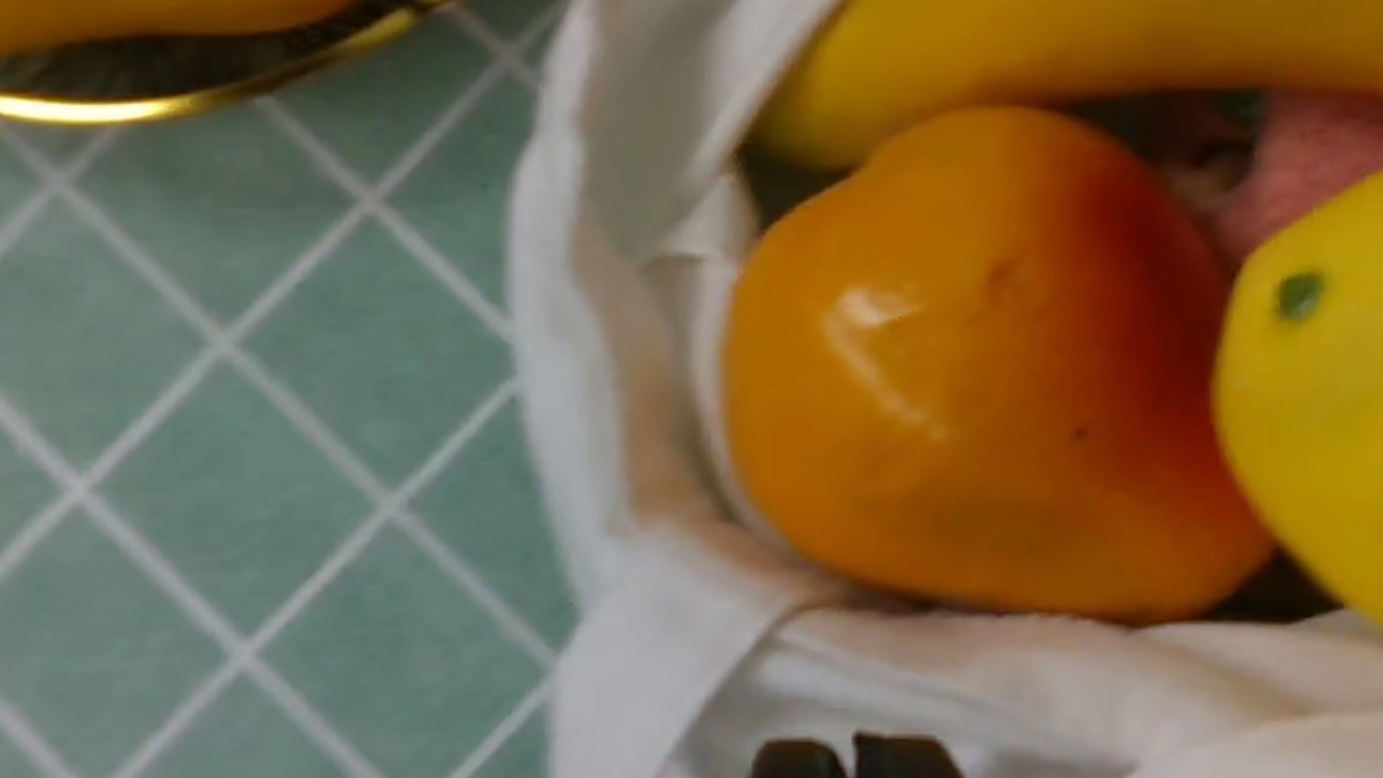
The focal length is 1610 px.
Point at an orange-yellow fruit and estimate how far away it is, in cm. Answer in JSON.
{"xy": [975, 318], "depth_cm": 23.6}
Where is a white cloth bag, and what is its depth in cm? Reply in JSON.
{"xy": [1221, 769], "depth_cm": 22.6}
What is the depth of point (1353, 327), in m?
0.215
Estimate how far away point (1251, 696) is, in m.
0.238
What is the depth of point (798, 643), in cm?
23.9
